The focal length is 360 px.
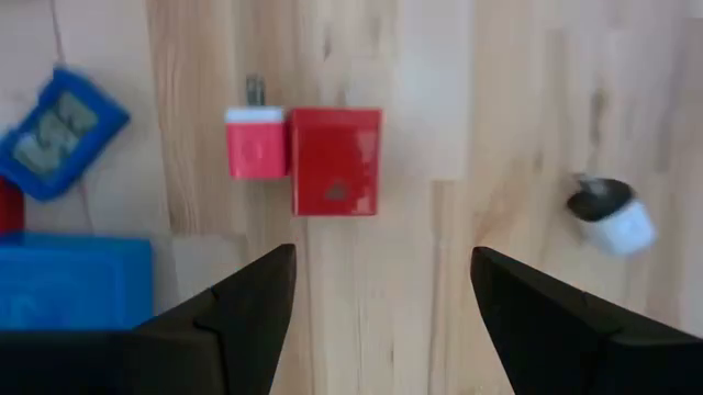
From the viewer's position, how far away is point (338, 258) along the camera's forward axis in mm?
221

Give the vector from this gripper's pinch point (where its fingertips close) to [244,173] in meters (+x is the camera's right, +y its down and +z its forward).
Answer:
(-0.064, -0.031, 0.067)

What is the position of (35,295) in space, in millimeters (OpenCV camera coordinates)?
(-180, 55, 201)

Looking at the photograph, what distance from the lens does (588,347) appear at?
61 millimetres

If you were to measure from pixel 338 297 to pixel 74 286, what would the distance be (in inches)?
6.03

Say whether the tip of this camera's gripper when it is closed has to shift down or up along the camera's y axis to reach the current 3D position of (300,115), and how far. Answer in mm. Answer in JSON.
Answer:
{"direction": "up", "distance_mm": 59}

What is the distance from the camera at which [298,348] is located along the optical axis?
0.756 ft

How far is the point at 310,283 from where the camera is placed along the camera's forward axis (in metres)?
0.22

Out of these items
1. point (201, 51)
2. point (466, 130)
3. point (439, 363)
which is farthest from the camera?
point (439, 363)

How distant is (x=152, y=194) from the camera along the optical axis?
0.667 ft

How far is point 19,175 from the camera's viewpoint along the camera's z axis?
181mm

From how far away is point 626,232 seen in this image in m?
0.20

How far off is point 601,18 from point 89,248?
0.989ft

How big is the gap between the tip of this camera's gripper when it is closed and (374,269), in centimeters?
11.8

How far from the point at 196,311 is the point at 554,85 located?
0.23 meters

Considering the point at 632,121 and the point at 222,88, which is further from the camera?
the point at 632,121

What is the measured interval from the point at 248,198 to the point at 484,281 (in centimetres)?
14.9

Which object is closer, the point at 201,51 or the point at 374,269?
the point at 201,51

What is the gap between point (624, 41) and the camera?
210 millimetres

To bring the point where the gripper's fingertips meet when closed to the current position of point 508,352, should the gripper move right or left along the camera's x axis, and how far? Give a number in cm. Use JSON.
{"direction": "right", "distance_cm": 2.7}

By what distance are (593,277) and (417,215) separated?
0.13 metres

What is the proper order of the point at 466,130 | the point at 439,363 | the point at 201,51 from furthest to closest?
the point at 439,363 > the point at 466,130 > the point at 201,51

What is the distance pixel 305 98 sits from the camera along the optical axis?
20.1 centimetres

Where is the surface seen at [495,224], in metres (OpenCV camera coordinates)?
(0.091, 0.016, 0.226)

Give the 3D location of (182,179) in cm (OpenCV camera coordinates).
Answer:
(-9.7, -1.1, 20.3)

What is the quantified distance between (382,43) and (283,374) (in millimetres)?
214

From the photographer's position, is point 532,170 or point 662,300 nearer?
point 532,170
